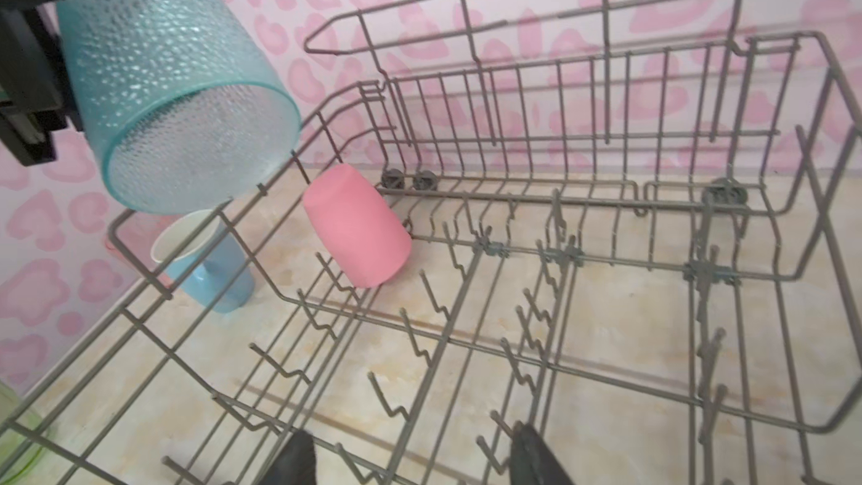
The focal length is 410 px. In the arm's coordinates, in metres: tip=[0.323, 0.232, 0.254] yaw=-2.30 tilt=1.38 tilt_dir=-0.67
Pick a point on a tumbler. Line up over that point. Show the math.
Tumbler: at (178, 100)
Spot straight below the gripper: below the image
Offset right in the image ≈ -0.065 m
Offset up in the image ≈ 0.097 m
Image right, in the arm's axes = (cos(yaw), sin(yaw)) = (cos(-2.30), sin(-2.30)) = (-0.666, -0.746)
Image up, in the arm's axes = (-sin(yaw), cos(yaw)) = (0.746, -0.666)
Move = offset right × image right + offset up × image up = -0.065 × (-0.666, -0.746) + 0.097 × (0.746, -0.666) = (0.116, -0.016) m
Goal = tip + move = (0.323, 0.232) + (0.116, -0.016) = (0.439, 0.216) m
Distance to move = √(0.116² + (-0.016)²) = 0.117 m
Lined up to begin with (within 0.02 m)? 0.117 ≥ 0.02, so no
